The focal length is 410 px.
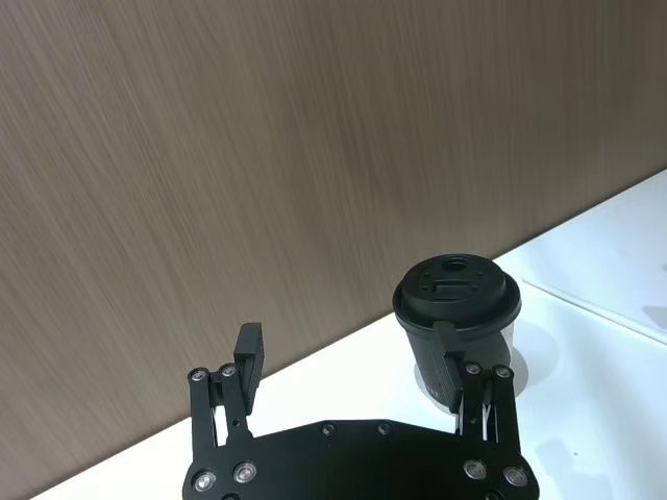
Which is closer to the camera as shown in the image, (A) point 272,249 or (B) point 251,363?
(B) point 251,363

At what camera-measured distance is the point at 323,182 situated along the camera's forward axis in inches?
15.10

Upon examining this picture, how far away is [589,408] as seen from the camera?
0.959ft

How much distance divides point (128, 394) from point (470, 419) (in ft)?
1.072

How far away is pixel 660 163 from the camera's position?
0.598 m

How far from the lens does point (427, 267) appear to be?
312 millimetres

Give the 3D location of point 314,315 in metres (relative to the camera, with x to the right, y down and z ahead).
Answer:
(-0.019, 0.065, 0.422)

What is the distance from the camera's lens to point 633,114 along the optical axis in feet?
1.768

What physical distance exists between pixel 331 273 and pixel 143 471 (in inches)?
9.50

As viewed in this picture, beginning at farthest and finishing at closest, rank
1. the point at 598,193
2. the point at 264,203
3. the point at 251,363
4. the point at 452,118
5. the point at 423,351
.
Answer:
the point at 598,193 → the point at 452,118 → the point at 264,203 → the point at 423,351 → the point at 251,363

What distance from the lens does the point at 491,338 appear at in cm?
26.7

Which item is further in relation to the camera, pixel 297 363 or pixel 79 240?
pixel 297 363

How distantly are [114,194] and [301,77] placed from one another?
17.8cm

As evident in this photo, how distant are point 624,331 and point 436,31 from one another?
12.56 inches

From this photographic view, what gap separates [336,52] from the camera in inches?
13.87

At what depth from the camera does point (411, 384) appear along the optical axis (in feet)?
1.192

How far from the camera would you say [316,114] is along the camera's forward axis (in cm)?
36.1

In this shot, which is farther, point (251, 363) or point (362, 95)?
point (362, 95)

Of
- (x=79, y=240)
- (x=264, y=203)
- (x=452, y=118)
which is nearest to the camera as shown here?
(x=79, y=240)

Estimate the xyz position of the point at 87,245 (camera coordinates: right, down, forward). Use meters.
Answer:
(-0.189, -0.005, 0.314)

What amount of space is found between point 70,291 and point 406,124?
1.083ft

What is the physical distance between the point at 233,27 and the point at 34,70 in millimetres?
140

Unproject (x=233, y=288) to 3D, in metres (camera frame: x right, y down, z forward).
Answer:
(-0.090, 0.033, 0.376)
